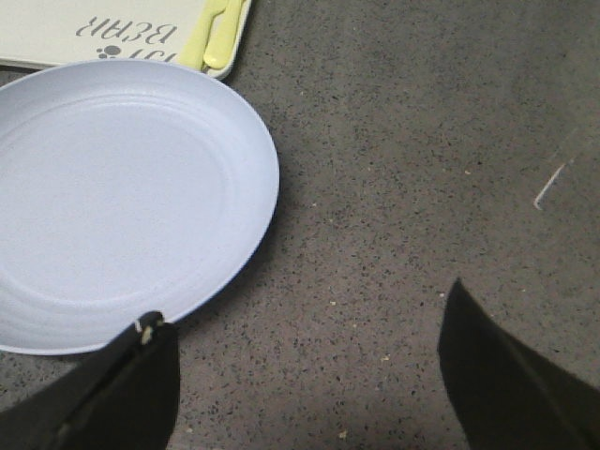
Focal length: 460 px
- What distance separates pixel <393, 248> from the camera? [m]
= 0.304
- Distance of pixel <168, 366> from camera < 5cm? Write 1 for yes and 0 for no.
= 0
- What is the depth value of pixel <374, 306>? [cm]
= 28.1
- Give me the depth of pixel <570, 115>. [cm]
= 38.4
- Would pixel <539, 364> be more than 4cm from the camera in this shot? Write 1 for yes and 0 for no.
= 1
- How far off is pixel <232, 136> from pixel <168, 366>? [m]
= 0.244
